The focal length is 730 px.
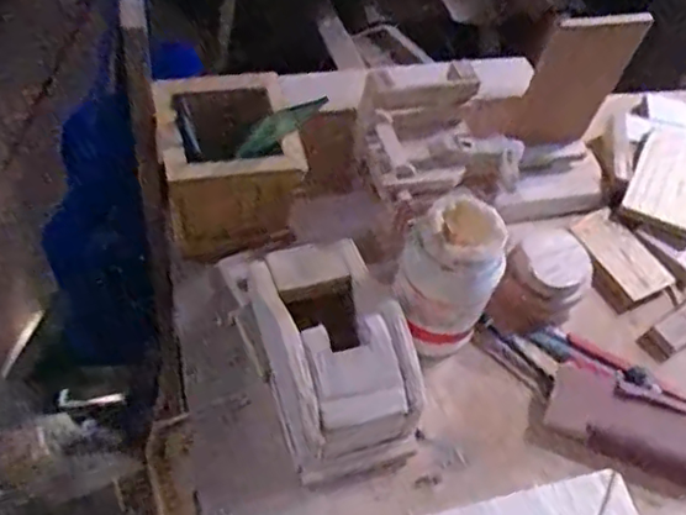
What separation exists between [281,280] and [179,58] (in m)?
0.357

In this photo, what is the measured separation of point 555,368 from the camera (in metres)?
0.612

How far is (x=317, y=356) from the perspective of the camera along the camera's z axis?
50.2 centimetres

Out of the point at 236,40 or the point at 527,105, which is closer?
the point at 527,105

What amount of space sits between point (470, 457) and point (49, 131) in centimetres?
40.4

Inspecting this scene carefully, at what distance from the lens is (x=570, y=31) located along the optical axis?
603 millimetres

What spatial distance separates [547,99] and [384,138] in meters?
0.166

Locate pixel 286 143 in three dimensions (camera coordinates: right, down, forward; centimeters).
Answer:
(-4.4, -8.9, 57.3)

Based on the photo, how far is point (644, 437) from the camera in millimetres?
577

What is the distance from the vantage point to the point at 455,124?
2.190 ft

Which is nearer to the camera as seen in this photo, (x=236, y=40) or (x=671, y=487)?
(x=671, y=487)

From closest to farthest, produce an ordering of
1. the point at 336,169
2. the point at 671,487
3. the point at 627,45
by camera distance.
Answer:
1. the point at 671,487
2. the point at 627,45
3. the point at 336,169

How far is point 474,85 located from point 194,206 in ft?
0.847

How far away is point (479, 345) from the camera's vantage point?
0.621m

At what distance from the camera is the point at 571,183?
729mm

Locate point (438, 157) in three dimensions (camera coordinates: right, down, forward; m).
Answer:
(0.080, -0.084, 0.613)

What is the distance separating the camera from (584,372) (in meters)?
0.606

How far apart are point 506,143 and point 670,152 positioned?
236 millimetres

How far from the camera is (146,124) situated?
1.829 feet

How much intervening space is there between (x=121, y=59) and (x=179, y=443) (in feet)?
2.035

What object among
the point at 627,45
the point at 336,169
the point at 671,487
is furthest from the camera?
the point at 336,169

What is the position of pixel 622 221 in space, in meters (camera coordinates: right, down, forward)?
(0.274, -0.035, 0.710)
